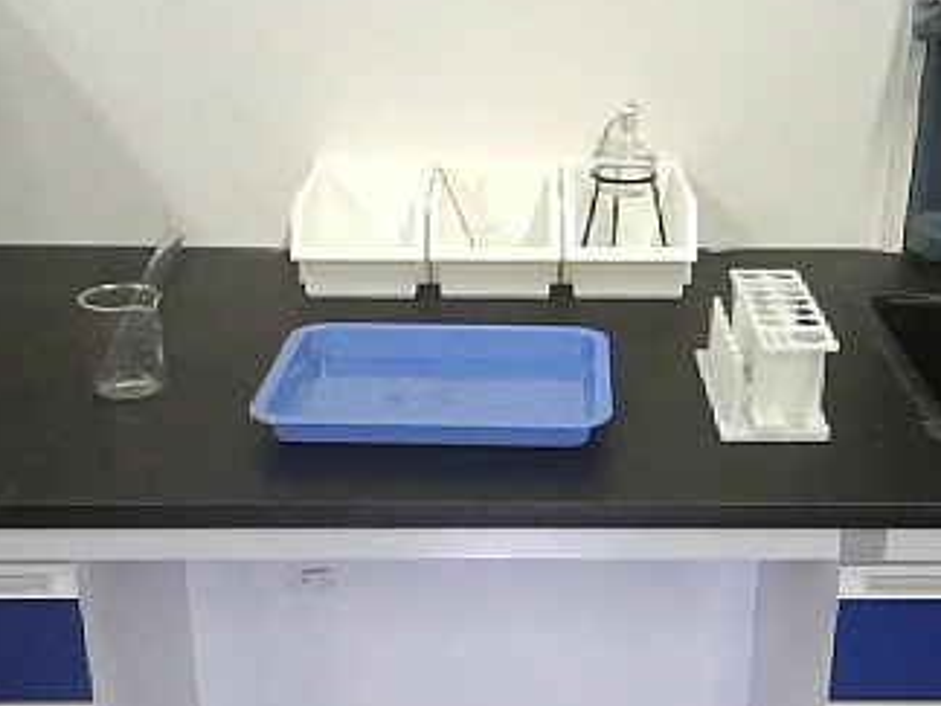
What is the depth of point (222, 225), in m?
1.839
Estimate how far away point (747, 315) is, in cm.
140.9
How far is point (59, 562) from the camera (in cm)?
125.0
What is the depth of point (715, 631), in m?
1.669
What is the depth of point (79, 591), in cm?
127.2
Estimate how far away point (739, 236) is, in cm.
183.2
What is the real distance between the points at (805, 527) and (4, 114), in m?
1.210
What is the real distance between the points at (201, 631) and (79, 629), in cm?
38.7
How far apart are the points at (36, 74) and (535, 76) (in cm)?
62.8
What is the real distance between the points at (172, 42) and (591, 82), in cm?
52.0
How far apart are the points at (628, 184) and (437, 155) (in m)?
0.248
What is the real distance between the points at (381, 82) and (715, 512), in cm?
86.2
